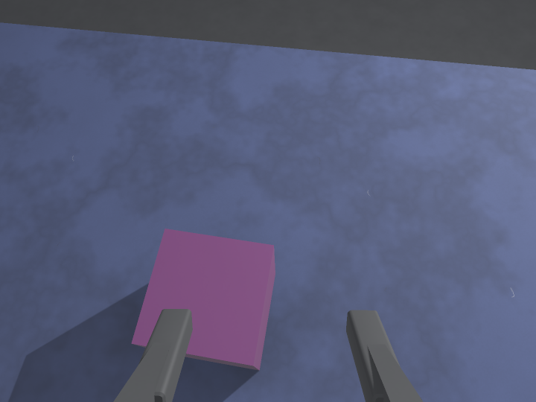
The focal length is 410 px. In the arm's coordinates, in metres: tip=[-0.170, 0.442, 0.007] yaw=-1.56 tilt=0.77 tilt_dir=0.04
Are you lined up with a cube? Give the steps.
Cube: pixel (213, 295)
Where the gripper would land, going straight down: (274, 349)
Offset right in the image ≈ -0.025 m
Offset up in the image ≈ 0.016 m
Image right, in the arm's axes = (cos(yaw), sin(yaw)) = (cos(-1.56), sin(-1.56)) = (0.011, -1.000)
Image up, in the arm's axes = (-sin(yaw), cos(yaw)) = (1.000, 0.011)
Move = offset right × image right + offset up × image up = -0.025 × (0.011, -1.000) + 0.016 × (1.000, 0.011) = (0.016, 0.025) m
Goal = tip + move = (-0.170, 0.442) + (0.016, 0.025) = (-0.154, 0.467) m
Length of the move = √(0.016² + 0.025²) = 0.030 m
Lined up (within 0.02 m)? 0.030 ≥ 0.02, so no
